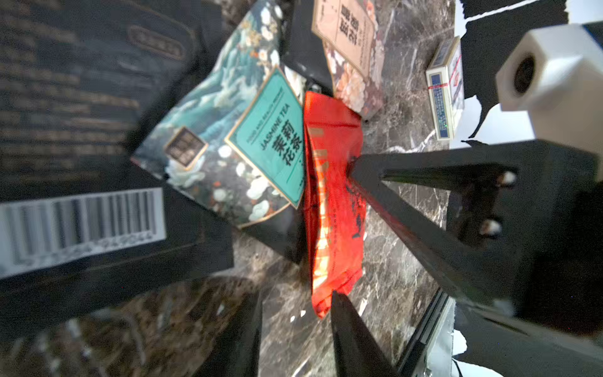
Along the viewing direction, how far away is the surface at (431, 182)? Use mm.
About 112 millimetres
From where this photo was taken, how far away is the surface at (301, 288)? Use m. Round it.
About 0.12 metres
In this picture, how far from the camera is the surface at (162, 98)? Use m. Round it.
About 0.06 metres
